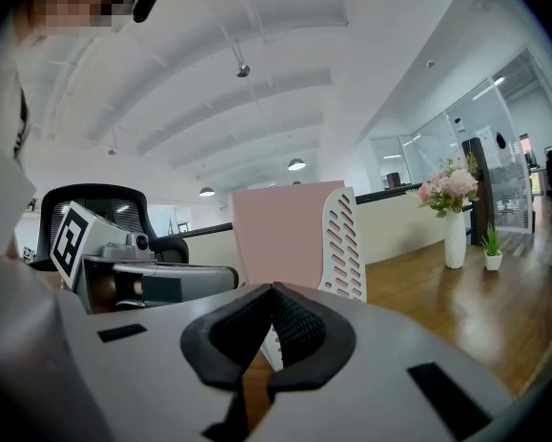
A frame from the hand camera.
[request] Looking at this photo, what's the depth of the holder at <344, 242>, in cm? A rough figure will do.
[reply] Estimated at 26 cm.
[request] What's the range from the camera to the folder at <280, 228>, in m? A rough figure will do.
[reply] Roughly 0.22 m from the viewpoint.
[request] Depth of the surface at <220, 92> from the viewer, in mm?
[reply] 2070 mm or so.
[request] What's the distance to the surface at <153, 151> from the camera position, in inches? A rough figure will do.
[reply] It's roughly 122 in from the lens.
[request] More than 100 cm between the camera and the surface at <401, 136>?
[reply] Yes.
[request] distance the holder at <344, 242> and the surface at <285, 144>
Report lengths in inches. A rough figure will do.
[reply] It comes to 181 in.
